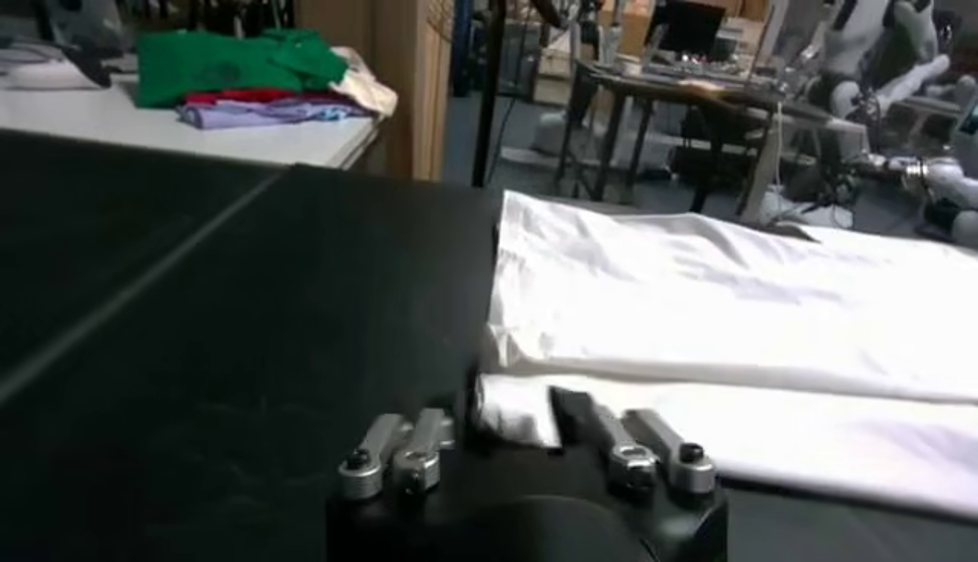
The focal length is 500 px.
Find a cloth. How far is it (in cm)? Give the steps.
Pixel: (194, 61)
Edges: (139, 69), (345, 66)
Size in pixels = sqrt((345 - 139)^2 + (69 - 66)^2) = 206 px
Real size ≈ 28.6 cm
Depth = focal length * real size / size in pixels = 500 * 28.6 / 206 = 69.4 cm
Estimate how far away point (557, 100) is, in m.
5.768
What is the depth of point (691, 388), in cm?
29.0
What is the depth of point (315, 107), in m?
0.729
